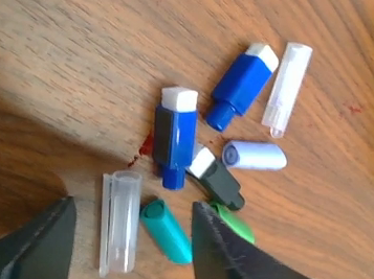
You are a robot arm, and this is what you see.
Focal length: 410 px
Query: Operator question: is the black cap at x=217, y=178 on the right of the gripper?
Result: yep
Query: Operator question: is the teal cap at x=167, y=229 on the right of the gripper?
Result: yep
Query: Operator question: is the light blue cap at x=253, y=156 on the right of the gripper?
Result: yep
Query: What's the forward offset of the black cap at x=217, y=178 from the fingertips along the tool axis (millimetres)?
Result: around 23 mm
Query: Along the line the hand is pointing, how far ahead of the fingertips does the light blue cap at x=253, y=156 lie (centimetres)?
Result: around 4 cm
